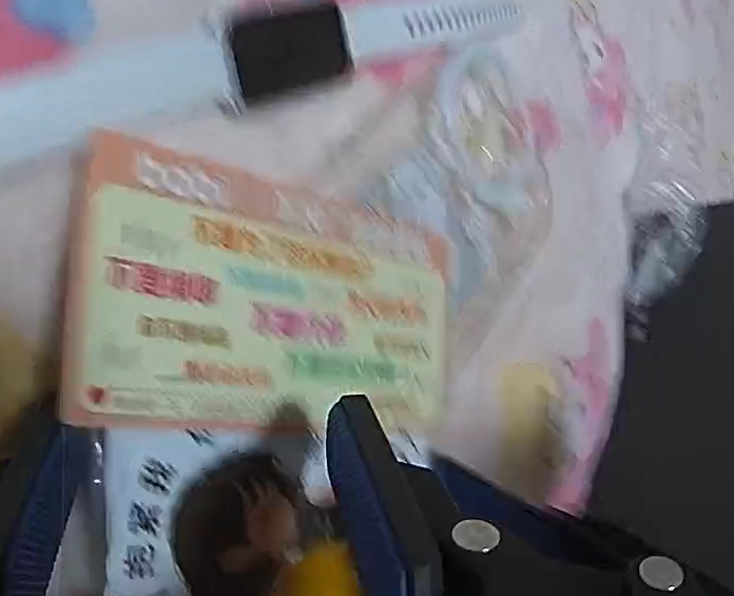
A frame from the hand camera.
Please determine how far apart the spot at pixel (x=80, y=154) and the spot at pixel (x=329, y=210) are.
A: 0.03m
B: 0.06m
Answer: B
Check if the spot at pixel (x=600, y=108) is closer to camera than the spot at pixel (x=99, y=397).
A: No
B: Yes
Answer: A
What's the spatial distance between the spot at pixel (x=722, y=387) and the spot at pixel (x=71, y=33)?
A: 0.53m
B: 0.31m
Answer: B
